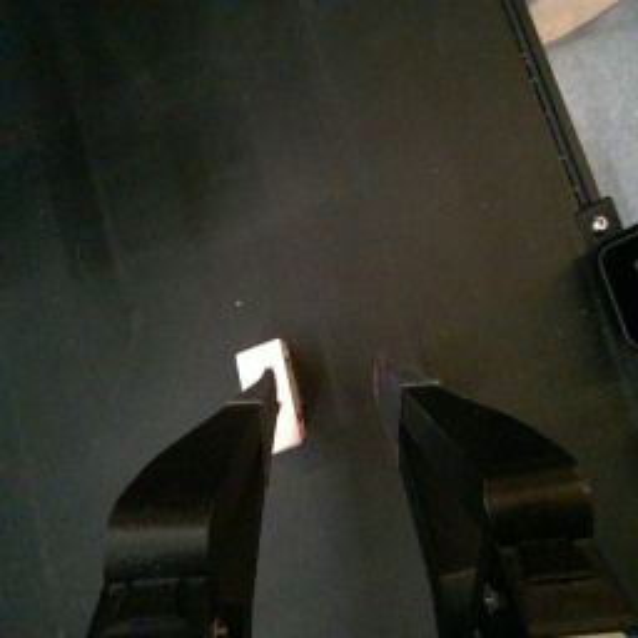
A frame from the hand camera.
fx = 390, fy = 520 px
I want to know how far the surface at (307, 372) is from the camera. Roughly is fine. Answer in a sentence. The camera sees the surface at (307, 372) at a depth of 8 in.
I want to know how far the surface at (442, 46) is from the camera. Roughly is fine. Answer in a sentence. The camera sees the surface at (442, 46) at a depth of 8 in.
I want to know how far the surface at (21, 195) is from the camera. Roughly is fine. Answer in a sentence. The camera sees the surface at (21, 195) at a depth of 9 in.
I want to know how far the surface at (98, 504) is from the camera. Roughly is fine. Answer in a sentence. The camera sees the surface at (98, 504) at a depth of 8 in.
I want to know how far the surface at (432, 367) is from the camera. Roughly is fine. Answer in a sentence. The camera sees the surface at (432, 367) at a depth of 8 in.
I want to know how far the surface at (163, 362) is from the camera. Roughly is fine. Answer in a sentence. The camera sees the surface at (163, 362) at a depth of 8 in.
